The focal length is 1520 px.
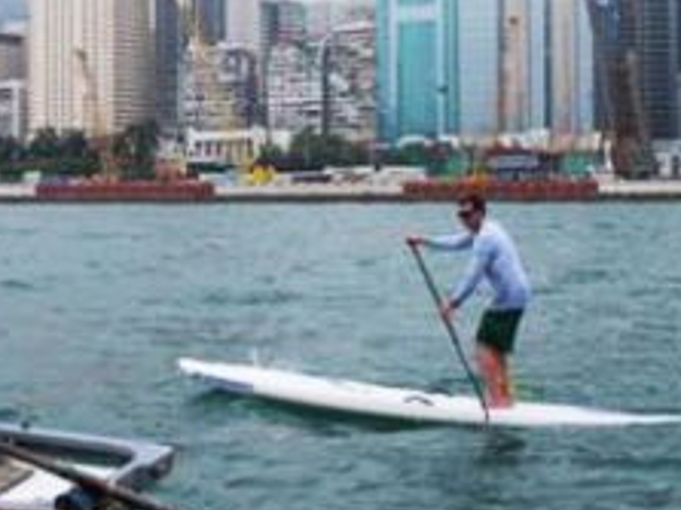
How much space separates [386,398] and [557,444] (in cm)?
232

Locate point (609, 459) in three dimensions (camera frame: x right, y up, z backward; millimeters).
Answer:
(2599, -1978, -15257)

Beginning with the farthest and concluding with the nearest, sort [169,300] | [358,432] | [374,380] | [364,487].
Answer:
[169,300], [374,380], [358,432], [364,487]

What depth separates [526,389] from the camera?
20.1 meters

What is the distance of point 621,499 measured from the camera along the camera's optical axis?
44.9 ft

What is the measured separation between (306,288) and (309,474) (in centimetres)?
2532

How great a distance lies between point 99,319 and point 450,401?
571 inches

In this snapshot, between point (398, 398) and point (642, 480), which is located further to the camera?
point (398, 398)

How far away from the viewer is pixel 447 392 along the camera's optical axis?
64.9 ft

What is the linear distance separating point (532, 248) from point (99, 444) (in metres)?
49.2

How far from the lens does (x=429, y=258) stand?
56.8 meters

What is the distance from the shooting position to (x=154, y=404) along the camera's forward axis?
19.1 meters

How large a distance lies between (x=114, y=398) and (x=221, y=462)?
453 cm

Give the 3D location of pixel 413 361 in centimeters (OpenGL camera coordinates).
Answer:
(109, -160, -2336)

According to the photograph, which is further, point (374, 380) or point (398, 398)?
point (374, 380)

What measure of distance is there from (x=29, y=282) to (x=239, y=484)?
2781cm

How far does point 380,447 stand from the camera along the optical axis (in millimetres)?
16012

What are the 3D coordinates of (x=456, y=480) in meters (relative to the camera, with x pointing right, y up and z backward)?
(1.06, -2.08, -14.40)

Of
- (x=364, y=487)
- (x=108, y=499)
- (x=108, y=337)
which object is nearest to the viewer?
(x=108, y=499)

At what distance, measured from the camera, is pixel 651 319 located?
29.7 m

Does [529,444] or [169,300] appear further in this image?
[169,300]

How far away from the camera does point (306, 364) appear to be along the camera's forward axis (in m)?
23.6

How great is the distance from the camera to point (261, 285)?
4105cm
